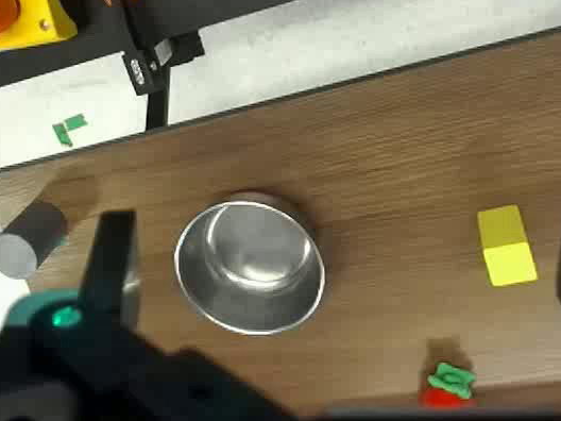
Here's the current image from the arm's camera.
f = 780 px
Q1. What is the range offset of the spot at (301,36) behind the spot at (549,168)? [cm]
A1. 63.4

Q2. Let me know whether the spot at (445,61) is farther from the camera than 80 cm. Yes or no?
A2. no

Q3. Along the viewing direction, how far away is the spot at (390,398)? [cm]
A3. 70.4

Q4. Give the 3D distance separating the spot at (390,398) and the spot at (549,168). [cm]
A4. 24.7

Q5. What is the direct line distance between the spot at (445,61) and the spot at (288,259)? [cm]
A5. 20.6

